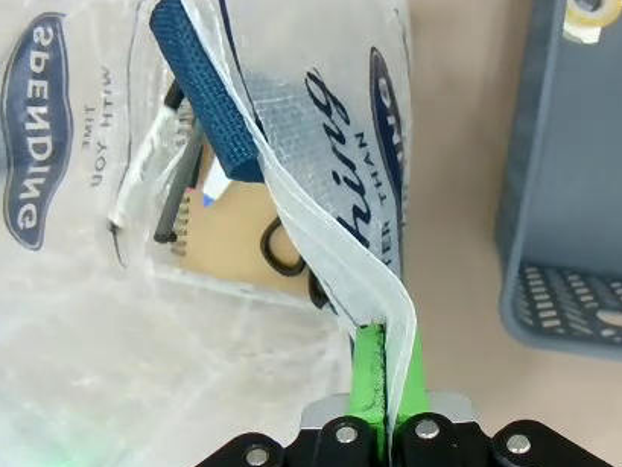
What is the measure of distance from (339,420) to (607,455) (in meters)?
0.398

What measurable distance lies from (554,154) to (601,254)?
3.10 inches

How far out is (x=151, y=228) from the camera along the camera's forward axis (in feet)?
1.301

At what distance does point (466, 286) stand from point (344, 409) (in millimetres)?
296

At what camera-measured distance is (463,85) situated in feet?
1.198

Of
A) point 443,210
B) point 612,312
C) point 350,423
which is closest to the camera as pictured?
point 350,423

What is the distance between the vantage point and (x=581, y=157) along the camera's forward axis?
0.337 meters

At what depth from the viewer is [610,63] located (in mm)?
320

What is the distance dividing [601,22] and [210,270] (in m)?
0.326

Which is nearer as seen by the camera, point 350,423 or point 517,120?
point 350,423

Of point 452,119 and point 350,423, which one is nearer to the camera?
point 350,423

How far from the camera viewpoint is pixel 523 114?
30.3cm

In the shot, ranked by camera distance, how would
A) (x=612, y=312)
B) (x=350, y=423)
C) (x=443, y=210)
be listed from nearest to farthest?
(x=350, y=423) < (x=612, y=312) < (x=443, y=210)

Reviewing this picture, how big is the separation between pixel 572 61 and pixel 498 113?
6.4 cm

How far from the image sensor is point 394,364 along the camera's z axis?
0.390ft

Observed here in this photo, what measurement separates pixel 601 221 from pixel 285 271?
0.225 meters

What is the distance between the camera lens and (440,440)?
0.306ft

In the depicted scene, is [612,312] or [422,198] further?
[422,198]

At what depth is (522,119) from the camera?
0.299 metres

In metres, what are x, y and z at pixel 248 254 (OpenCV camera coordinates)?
(-0.046, 0.016, 0.403)

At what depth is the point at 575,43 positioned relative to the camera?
1.061 feet

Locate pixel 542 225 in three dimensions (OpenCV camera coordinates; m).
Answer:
(0.156, -0.004, 0.351)

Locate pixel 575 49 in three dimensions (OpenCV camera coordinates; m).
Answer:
(0.175, -0.123, 0.324)
